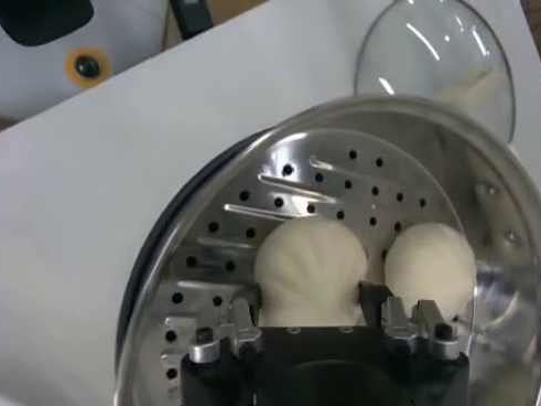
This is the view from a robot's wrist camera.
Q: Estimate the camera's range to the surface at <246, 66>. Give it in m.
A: 0.396 metres
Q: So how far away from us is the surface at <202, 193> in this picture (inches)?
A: 6.3 inches
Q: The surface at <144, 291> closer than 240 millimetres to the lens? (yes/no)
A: Yes
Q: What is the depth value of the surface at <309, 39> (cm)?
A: 42.1 centimetres
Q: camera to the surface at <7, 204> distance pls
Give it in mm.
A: 325 millimetres
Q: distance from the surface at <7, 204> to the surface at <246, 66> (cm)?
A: 25.7 centimetres
